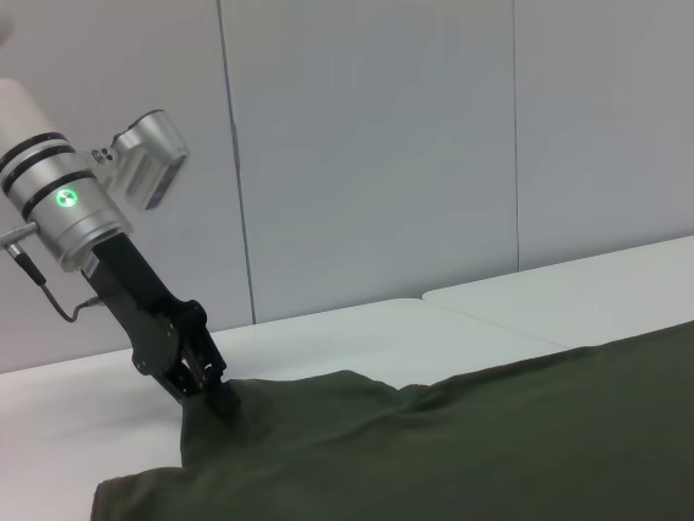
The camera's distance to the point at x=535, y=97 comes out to 98.0 cm.
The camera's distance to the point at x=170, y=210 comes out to 79.2 cm.
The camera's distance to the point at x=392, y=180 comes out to 90.5 cm.
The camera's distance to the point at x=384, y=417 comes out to 53.5 cm.
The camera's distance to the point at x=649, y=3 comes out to 103.9 cm.
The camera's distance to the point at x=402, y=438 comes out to 50.5 cm.
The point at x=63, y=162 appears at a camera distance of 54.3 cm.
